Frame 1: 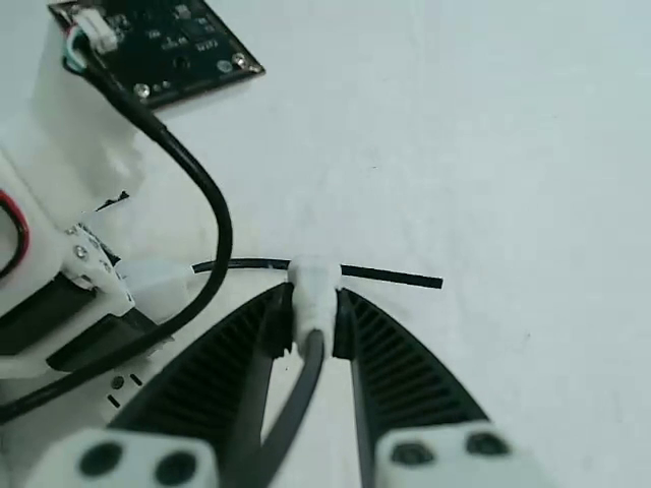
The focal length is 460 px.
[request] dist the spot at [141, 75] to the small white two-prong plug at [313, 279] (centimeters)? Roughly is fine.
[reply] 22
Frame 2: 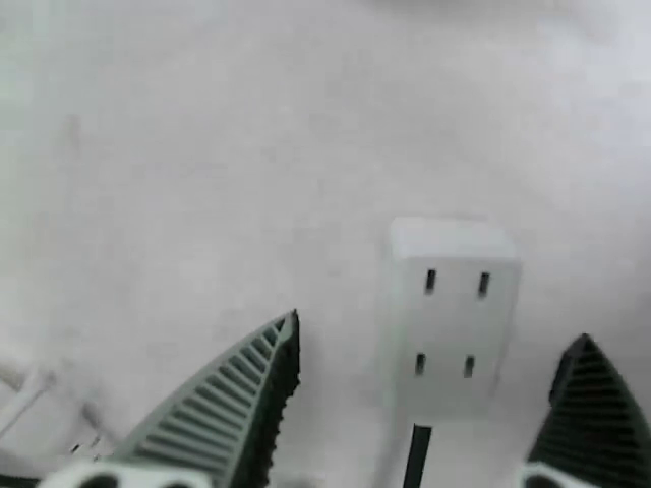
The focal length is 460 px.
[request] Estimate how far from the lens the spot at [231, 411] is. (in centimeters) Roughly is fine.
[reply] 9
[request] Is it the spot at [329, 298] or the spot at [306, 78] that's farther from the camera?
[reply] spot at [329, 298]
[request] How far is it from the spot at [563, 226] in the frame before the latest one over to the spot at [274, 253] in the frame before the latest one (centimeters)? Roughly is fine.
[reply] 16
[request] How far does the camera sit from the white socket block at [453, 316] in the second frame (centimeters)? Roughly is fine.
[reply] 12
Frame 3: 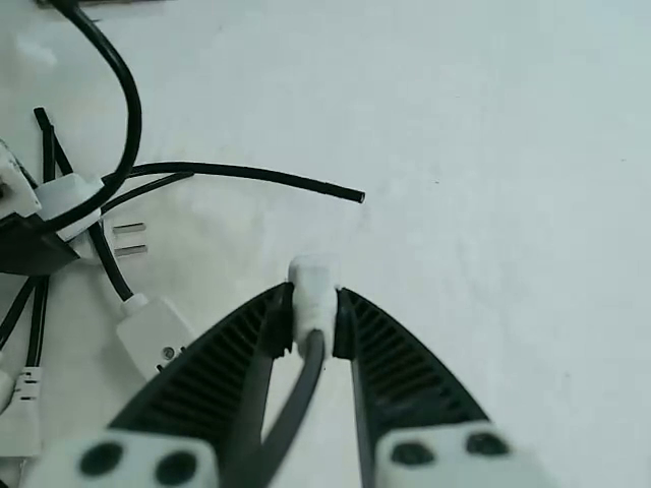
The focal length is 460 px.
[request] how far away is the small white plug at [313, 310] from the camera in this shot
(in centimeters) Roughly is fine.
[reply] 12
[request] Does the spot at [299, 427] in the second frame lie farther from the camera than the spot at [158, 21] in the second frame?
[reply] Yes.
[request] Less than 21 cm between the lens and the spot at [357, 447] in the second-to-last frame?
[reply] Yes.
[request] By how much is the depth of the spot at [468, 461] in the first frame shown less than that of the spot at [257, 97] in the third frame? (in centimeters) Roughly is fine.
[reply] 21
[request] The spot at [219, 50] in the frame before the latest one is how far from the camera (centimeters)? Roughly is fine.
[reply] 10
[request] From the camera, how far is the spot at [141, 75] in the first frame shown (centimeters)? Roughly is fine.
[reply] 28
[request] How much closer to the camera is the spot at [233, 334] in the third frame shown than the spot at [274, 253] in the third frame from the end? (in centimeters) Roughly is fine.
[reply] 14
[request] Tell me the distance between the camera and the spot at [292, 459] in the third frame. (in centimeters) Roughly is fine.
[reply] 21
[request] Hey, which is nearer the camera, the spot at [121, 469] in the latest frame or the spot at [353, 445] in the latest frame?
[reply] spot at [121, 469] in the latest frame
